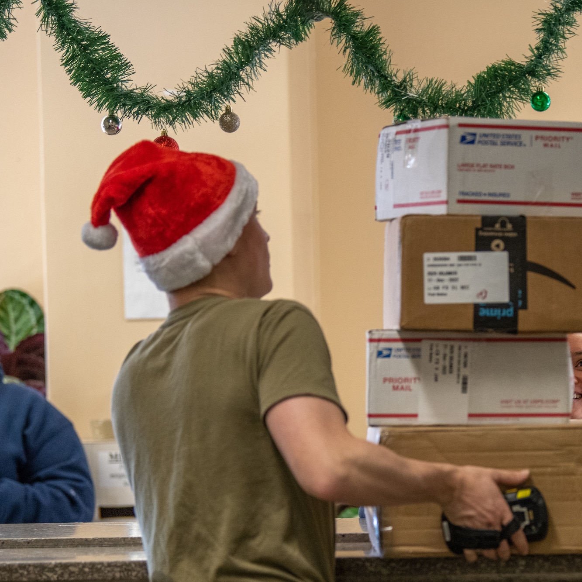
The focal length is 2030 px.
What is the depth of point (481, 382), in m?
3.281
